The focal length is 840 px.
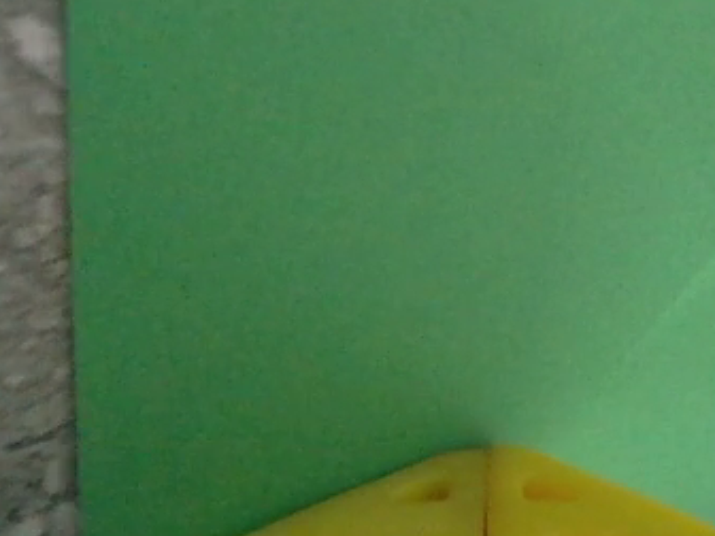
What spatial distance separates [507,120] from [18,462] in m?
0.04

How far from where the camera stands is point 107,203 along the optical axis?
56 millimetres

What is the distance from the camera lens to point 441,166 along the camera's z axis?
68 mm

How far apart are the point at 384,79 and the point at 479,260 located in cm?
2.2

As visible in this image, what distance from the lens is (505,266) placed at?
7.8 centimetres

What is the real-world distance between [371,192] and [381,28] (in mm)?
13

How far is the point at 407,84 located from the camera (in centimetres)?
6.2

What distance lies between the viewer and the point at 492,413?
88 millimetres

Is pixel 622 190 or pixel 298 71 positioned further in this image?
pixel 622 190

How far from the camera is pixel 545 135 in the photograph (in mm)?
72

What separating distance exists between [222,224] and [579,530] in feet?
0.13

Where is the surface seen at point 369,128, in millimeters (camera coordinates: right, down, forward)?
(1, -11, 63)

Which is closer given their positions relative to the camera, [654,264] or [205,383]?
[205,383]

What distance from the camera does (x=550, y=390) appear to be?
92 mm

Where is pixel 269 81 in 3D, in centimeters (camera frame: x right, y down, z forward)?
(-0.6, -1.3, 5.7)

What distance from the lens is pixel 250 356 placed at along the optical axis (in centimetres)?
6.8

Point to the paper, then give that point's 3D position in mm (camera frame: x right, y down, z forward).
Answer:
(458, 205), at (9, -5, 71)
